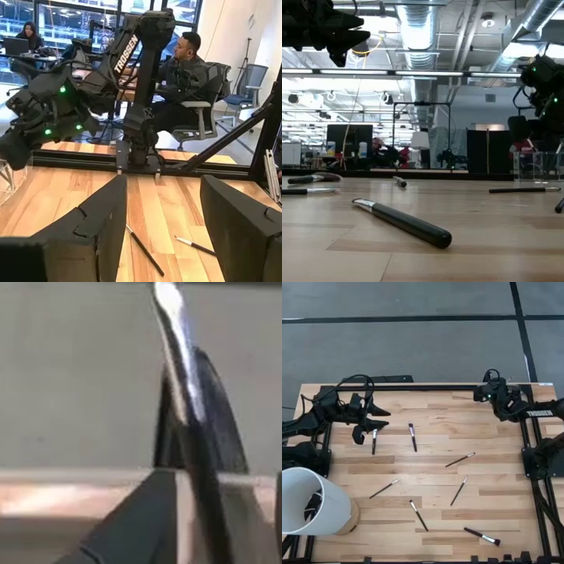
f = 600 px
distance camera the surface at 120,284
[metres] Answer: 1.72 m
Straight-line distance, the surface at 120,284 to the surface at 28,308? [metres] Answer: 0.28 m
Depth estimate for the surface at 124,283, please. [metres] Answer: 1.72 m
